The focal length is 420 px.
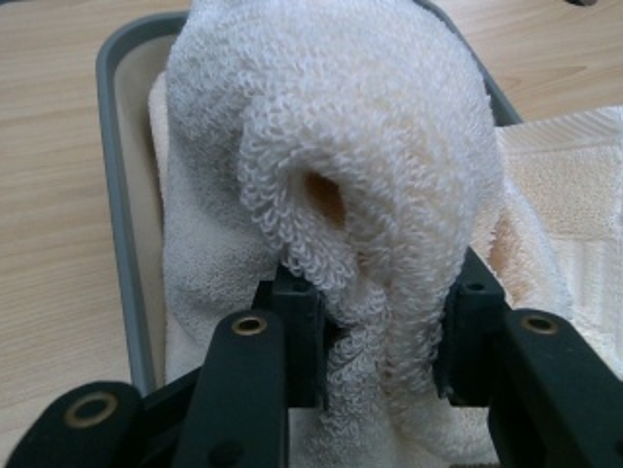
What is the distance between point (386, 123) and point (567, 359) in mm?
46

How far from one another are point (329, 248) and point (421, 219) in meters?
0.02

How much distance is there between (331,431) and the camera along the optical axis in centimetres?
9.4

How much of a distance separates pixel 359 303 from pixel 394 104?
38mm

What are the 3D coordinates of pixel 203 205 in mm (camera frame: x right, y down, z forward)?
(-25, -6, 98)

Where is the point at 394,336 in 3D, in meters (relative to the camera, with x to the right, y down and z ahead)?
(0.017, 0.020, 0.084)

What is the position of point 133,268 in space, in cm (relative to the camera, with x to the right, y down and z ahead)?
(-6.6, 1.3, 16.0)

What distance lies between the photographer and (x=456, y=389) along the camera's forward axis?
82 mm

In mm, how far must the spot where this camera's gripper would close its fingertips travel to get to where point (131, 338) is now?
83

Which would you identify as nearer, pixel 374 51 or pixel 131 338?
pixel 374 51

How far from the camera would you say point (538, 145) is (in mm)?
173

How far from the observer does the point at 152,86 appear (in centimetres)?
24.5

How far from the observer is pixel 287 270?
0.280 feet

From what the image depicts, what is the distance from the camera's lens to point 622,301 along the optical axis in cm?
13.8

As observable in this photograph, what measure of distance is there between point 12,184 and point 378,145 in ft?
0.96

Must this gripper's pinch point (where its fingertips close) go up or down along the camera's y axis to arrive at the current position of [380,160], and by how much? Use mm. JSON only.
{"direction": "up", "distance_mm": 19}

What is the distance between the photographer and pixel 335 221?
8.1 centimetres

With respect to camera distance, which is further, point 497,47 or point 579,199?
point 497,47

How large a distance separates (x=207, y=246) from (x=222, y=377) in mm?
47

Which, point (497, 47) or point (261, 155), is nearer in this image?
point (261, 155)

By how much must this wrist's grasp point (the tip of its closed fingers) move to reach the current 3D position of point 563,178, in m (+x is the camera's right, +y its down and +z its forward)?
(0.087, -0.030, 0.051)

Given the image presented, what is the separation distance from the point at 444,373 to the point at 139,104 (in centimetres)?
22.4

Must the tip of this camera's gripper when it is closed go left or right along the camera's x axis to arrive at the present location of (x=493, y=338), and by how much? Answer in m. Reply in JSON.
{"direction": "right", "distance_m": 0.019}

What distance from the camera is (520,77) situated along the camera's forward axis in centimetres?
35.6

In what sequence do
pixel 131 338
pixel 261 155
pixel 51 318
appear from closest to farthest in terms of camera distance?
1. pixel 261 155
2. pixel 131 338
3. pixel 51 318

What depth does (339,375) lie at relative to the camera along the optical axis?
0.287 ft

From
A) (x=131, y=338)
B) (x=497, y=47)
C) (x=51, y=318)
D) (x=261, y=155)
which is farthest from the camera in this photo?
(x=497, y=47)
